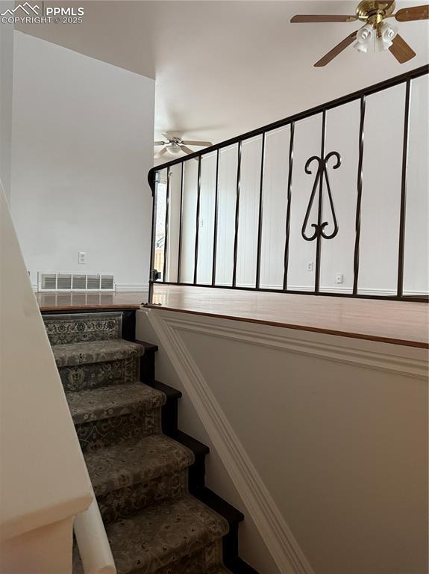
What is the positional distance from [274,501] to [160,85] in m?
4.66

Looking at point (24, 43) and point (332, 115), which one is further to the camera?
point (332, 115)

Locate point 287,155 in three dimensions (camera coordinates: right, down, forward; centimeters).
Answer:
(107, -192, 566)

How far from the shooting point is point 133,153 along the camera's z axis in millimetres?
4531

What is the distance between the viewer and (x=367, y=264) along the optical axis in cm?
463

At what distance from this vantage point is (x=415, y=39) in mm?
3650

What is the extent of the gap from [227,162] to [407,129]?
18.0ft

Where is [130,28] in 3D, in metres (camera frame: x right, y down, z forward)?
(-0.78, -2.40, 3.59)

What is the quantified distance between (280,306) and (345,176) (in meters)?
3.06

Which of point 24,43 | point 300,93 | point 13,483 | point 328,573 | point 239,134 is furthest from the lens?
point 239,134

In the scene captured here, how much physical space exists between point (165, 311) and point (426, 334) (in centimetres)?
121

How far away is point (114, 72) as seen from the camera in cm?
434

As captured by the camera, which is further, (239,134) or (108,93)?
(239,134)

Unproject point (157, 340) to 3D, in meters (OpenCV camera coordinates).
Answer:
(-0.30, 0.28, 2.04)

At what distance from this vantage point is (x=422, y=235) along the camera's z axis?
401 centimetres

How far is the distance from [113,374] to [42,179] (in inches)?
109

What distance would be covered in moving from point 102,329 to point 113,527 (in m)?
0.97

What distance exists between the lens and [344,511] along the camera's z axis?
1.23 meters

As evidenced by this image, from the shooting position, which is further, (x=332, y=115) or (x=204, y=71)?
(x=332, y=115)

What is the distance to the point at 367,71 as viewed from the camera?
4.21 m

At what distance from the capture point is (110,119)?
170 inches

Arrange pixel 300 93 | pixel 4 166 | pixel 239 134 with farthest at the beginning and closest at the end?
pixel 239 134 → pixel 300 93 → pixel 4 166

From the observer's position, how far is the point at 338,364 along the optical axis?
1235 millimetres
